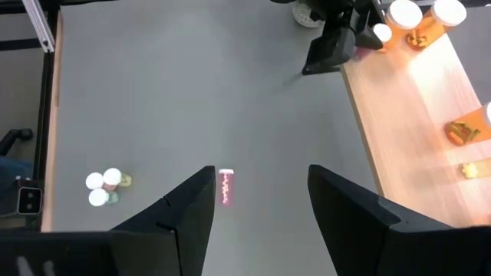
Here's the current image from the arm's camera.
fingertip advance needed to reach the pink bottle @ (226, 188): 29.8 centimetres
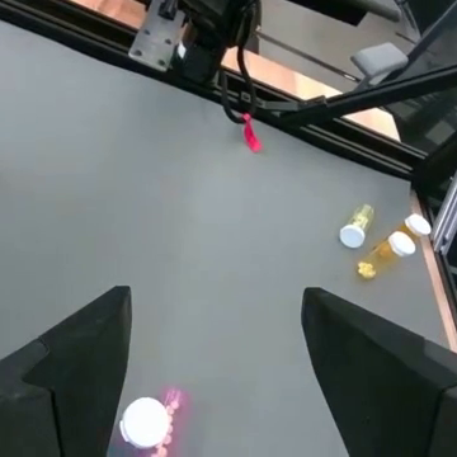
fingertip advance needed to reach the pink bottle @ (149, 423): 8.4 centimetres
